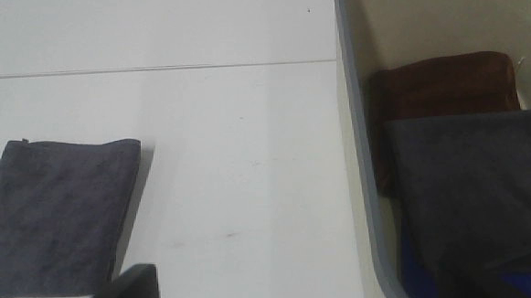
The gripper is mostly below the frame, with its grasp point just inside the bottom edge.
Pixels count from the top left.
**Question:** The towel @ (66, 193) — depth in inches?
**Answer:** 18.8 in.

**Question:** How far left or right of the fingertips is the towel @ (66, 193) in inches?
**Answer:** Left by 9.0 in.

